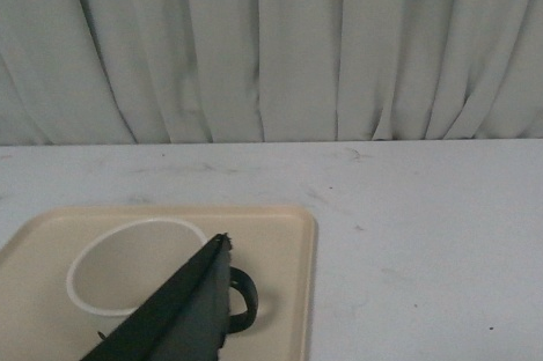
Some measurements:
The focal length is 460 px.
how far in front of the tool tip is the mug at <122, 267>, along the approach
Approximately 0.186 m
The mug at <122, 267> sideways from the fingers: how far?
0.184 m to the left
